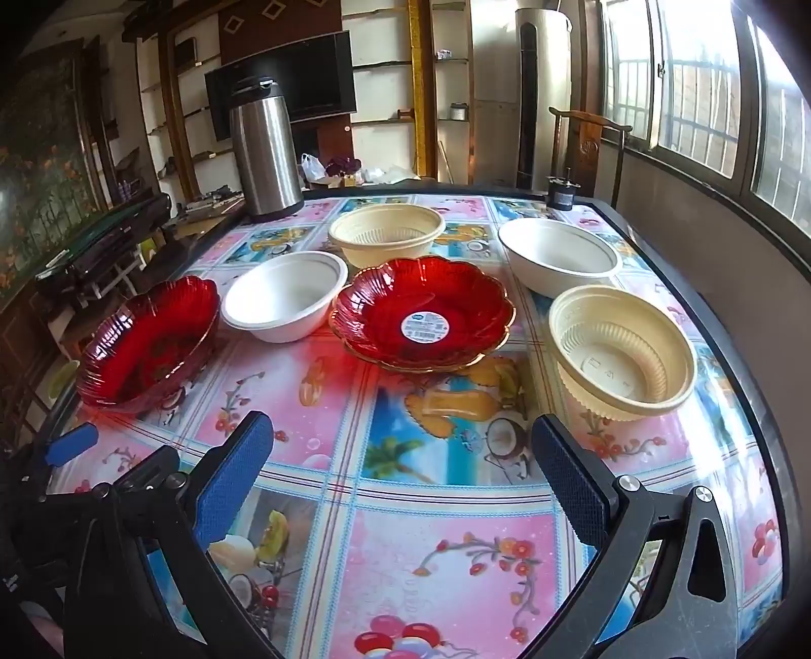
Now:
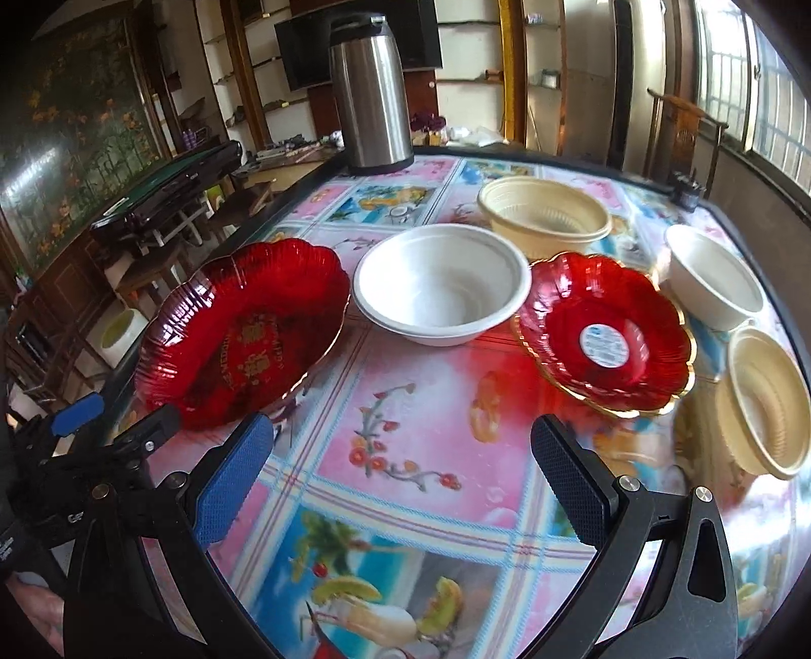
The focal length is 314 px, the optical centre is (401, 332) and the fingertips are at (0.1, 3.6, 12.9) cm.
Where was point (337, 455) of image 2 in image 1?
[208, 425]
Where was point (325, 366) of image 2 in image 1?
[205, 366]
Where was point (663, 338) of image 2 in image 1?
[483, 312]
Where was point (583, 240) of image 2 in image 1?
[410, 244]
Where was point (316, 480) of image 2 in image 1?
[193, 443]
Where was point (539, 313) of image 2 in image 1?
[357, 307]
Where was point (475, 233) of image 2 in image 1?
[314, 256]
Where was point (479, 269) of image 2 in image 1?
[318, 283]
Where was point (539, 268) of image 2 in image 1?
[364, 273]
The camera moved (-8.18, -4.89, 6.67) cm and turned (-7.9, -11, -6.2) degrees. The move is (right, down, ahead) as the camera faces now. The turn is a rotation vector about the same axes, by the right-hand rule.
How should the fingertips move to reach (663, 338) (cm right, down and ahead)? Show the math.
Same point in image 1: (483, 312)
Lens distortion: too large to triangulate
Depth ≈ 19.1 cm
Right of the camera ≈ 21.5 cm
Down from the camera ≈ 0.5 cm
From the fingertips = (right, down, depth) - fingertips = (21.5, 0.5, 19.1) - (0.1, 3.6, 12.9) = (21.4, -3.1, 6.2) cm
Would closing now pinch that exact spot? no
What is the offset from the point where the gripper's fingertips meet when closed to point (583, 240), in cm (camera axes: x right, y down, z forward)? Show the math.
Same point in image 1: (410, 244)
Lens distortion: too large to triangulate
Depth ≈ 23.3 cm
Right of the camera ≈ 15.9 cm
Down from the camera ≈ -8.1 cm
From the fingertips = (right, down, depth) - fingertips = (15.9, -8.1, 23.3) - (0.1, 3.6, 12.9) = (15.8, -11.7, 10.4) cm
Would closing now pinch that exact spot? no
